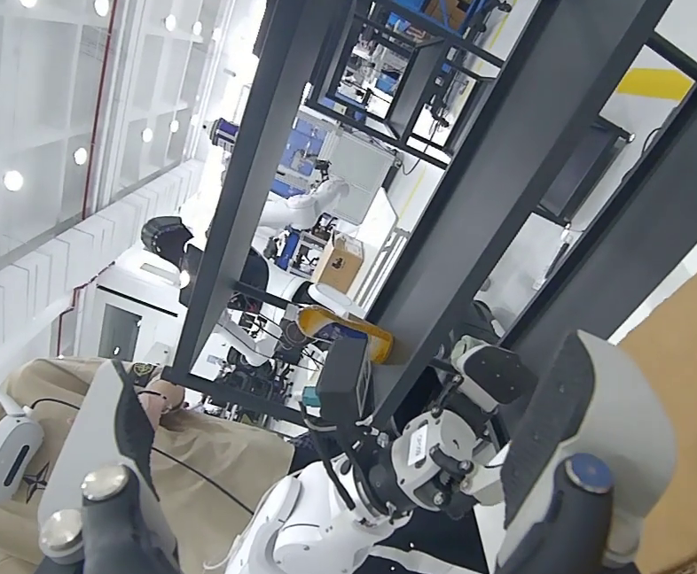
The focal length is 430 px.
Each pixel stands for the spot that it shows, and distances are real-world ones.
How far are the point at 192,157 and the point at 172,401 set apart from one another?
5.68 meters

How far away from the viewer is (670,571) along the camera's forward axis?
16.4cm

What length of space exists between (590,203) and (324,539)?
1.57 metres

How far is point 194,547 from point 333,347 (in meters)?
0.58

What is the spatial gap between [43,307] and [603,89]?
17.971 ft

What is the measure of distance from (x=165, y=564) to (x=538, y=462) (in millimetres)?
69

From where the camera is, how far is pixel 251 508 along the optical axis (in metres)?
0.73

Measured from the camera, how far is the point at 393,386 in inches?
27.10

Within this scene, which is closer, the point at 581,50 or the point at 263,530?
the point at 263,530

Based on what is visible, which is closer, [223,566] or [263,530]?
[263,530]

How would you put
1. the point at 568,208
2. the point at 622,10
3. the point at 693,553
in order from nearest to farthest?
1. the point at 693,553
2. the point at 622,10
3. the point at 568,208

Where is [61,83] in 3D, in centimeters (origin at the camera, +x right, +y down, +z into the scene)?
(-307.1, -215.6, 463.3)

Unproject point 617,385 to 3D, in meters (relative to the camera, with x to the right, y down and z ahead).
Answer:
(0.052, 0.020, 0.080)

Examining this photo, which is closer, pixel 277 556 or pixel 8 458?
pixel 277 556

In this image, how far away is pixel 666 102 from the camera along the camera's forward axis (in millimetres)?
1361

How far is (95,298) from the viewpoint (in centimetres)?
488.2

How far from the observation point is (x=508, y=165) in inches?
23.93

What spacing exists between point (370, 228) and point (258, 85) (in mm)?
1388

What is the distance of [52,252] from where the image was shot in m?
4.53

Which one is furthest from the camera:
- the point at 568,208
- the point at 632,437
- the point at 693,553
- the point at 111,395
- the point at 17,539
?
the point at 568,208

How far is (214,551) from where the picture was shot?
688mm

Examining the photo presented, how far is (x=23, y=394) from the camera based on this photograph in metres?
0.74

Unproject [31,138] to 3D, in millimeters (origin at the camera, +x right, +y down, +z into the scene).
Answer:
(-3287, -1519, 4473)
